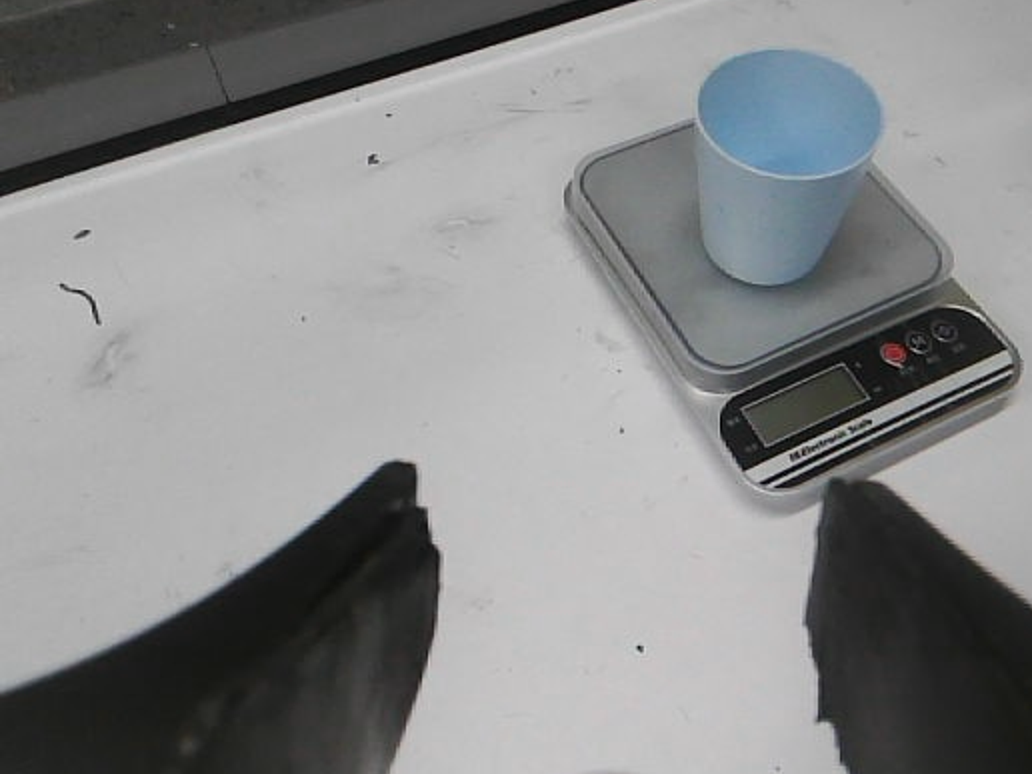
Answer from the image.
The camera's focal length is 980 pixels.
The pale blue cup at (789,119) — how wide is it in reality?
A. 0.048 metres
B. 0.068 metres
B
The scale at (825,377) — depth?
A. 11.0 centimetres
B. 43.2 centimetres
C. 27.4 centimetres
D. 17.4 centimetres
B
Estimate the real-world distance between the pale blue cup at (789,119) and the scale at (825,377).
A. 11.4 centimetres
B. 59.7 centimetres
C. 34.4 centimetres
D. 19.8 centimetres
A
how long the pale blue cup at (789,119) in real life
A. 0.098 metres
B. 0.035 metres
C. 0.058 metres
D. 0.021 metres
A
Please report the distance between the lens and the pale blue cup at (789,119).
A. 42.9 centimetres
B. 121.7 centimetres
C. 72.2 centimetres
A
